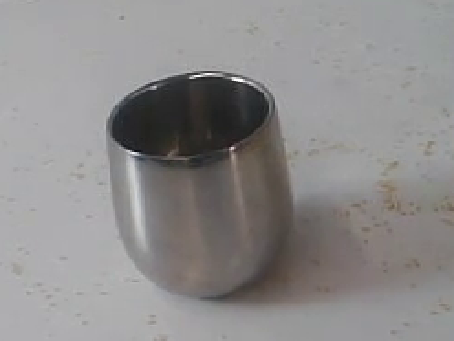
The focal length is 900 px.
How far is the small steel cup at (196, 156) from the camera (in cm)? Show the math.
Actual size ≈ 9.4 cm
Endpoints: (186, 74), (215, 295)
Size in the image = sqrt((215 - 186)^2 + (295 - 74)^2) = 223 px
Distance from the camera = focal length * actual size / size in the image = 900 * 9.4 / 223 = 37.9 cm
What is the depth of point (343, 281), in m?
0.37
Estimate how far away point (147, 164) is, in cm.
33.1
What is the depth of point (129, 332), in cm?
36.6
